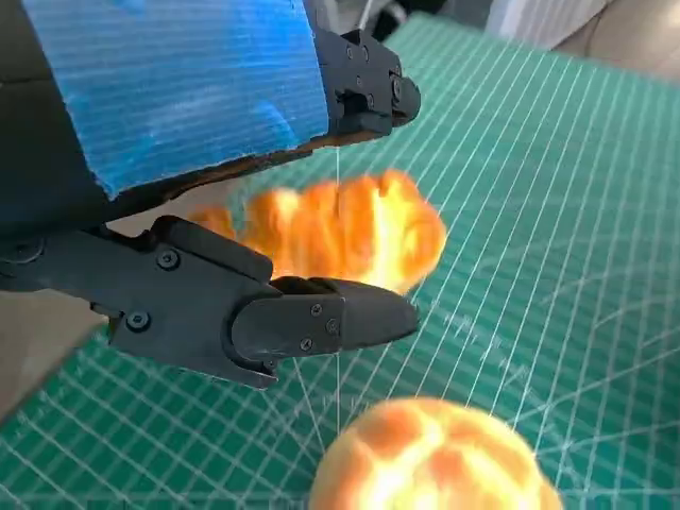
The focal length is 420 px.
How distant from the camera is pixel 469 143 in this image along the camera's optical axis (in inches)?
10.34

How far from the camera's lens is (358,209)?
16.1cm

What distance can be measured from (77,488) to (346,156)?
20.5 cm

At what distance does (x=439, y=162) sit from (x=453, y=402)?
145mm

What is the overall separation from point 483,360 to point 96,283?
0.505 ft

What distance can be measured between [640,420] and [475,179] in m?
0.14

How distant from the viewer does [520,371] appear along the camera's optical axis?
176 mm

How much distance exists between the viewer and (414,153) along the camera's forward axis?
25.7cm

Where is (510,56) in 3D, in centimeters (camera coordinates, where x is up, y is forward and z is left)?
(15.9, 32.7, -13.6)

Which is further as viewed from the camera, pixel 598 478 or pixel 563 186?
pixel 563 186

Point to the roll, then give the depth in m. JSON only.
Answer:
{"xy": [340, 227], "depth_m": 0.160}

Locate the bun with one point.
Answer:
[430, 457]

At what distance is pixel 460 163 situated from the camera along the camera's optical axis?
25.2 centimetres

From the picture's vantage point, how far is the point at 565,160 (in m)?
0.25

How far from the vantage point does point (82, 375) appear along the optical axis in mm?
173

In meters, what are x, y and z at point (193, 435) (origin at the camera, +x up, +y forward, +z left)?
(-0.068, 0.160, 0.056)

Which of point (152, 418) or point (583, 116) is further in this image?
point (583, 116)

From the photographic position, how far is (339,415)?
0.16 meters

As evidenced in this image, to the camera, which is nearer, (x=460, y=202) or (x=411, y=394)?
(x=411, y=394)
